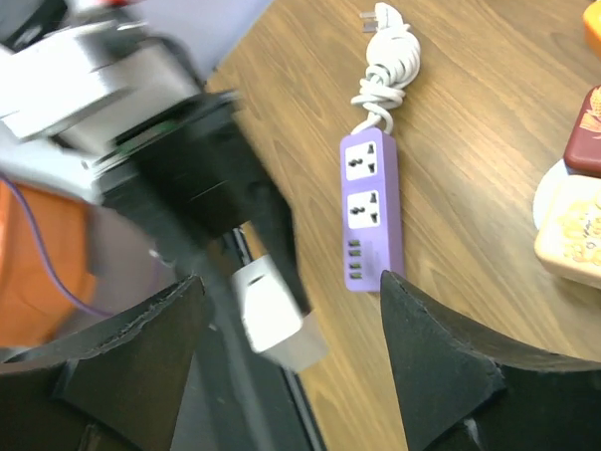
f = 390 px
How far into the scene is the point at (174, 194), counting from the camera? Report lengths in centimeters. Digits only.
=> 22.3
From the camera's point of view, is the point at (536, 280) or the point at (153, 89) farther away?
=> point at (536, 280)
What is the range offset of the point at (135, 272) behind the point at (524, 272)? Report lengths in centimeters. Digits only.
=> 37.1
What's the depth of the point at (519, 90) in this frame? Report lengths in centimeters. Digits only.
=> 35.5
From the camera, how far is the point at (515, 48)? Report lengths in centimeters. Digits only.
=> 36.8
